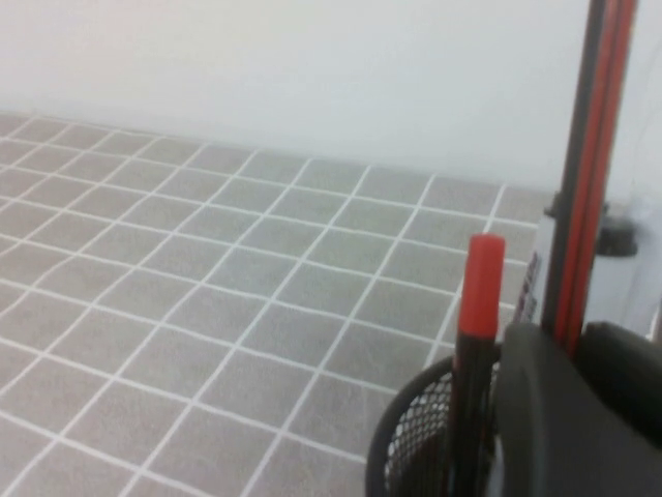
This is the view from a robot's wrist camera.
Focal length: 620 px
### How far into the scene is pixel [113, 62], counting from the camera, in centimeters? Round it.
53

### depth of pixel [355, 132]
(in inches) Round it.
18

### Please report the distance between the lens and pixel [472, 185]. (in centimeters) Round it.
44

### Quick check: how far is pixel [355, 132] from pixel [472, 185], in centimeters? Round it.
10

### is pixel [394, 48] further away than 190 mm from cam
Yes

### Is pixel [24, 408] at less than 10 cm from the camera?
No

